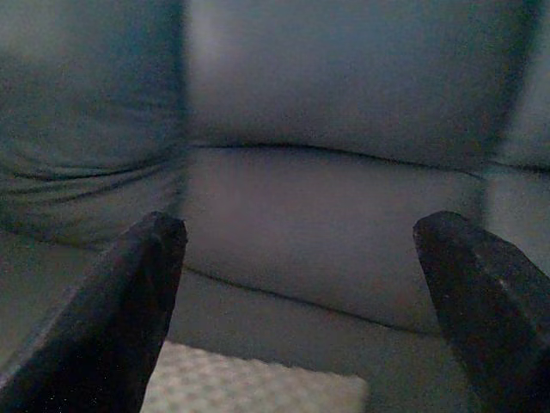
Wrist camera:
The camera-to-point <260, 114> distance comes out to 54.3 centimetres.
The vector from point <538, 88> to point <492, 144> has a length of 8.0 centimetres.
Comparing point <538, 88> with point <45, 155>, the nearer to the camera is point <538, 88>.
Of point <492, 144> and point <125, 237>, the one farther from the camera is point <492, 144>.
